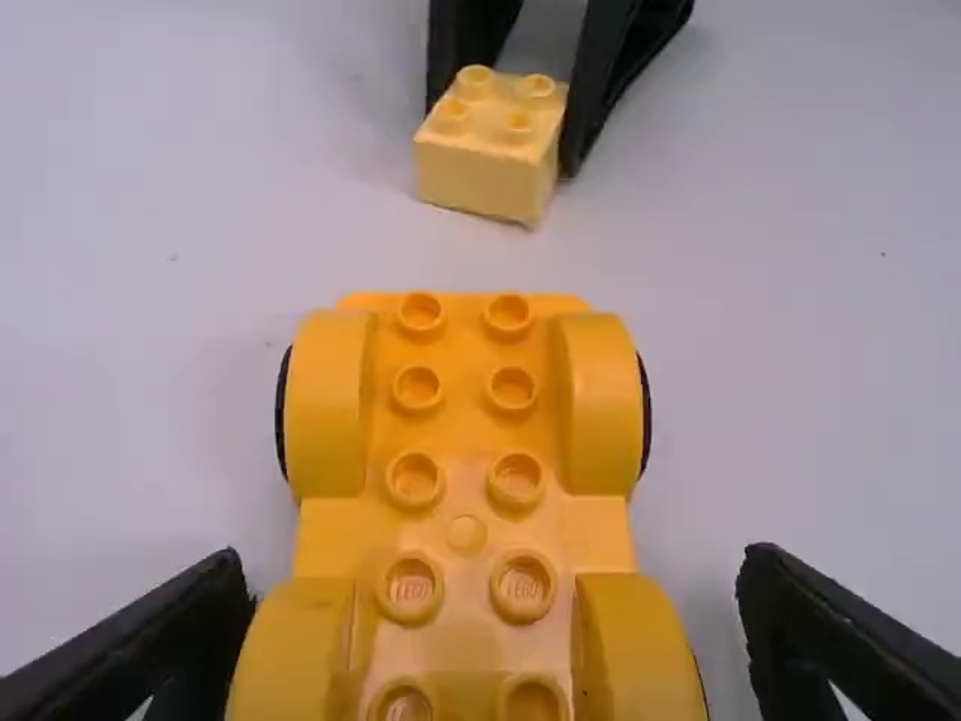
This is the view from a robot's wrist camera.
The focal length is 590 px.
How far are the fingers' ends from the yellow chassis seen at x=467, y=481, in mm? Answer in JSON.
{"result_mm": 17}
